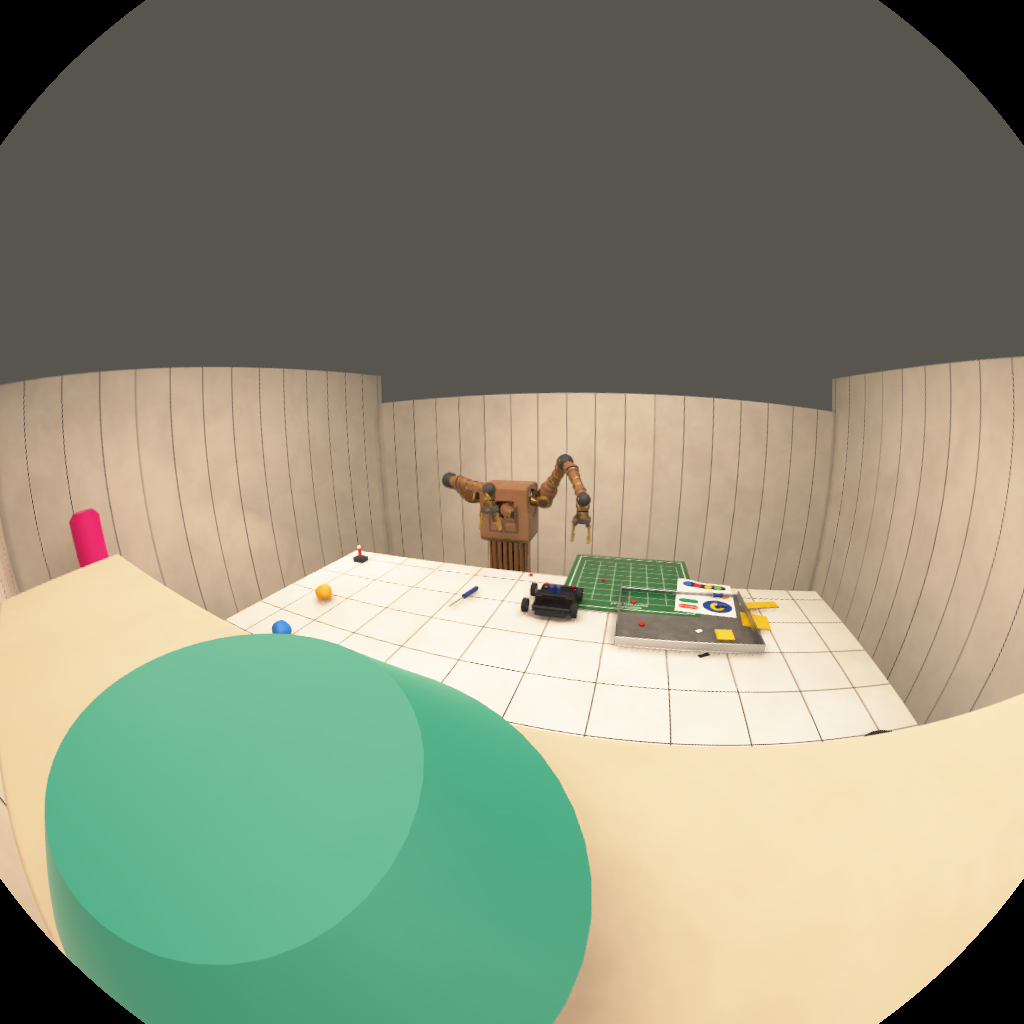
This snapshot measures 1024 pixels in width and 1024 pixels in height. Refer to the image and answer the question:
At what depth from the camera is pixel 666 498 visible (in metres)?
3.039

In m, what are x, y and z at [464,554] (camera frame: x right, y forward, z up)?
(-0.476, 3.769, -0.426)

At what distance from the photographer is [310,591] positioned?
1822mm

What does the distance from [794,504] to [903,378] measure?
1519 mm

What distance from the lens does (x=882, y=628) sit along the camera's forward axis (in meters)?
1.561

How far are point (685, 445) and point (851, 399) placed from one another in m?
1.548

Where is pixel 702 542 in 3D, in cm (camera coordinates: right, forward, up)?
(166.2, 302.2, -26.6)

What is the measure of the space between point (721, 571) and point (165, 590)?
11.721ft

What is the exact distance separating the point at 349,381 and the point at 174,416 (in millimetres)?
1797

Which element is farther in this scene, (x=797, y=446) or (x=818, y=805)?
(x=797, y=446)

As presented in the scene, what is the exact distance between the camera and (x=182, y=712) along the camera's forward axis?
3.5 centimetres

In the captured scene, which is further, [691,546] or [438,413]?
[438,413]

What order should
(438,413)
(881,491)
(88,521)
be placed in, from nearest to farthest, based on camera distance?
(88,521) → (881,491) → (438,413)

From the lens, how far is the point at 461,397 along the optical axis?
338.2 cm

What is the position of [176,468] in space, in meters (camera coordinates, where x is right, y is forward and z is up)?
(-2.073, 1.689, 0.269)

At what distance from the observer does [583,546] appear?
11.055 ft

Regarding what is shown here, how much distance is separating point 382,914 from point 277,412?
3.132 m

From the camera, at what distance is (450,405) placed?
3434 mm

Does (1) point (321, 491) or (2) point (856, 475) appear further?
(1) point (321, 491)

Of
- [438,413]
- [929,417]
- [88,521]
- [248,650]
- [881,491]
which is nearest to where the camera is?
[248,650]

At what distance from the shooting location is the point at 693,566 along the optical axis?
309.4 centimetres

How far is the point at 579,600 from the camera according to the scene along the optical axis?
67.37 inches

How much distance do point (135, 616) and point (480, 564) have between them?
3605mm
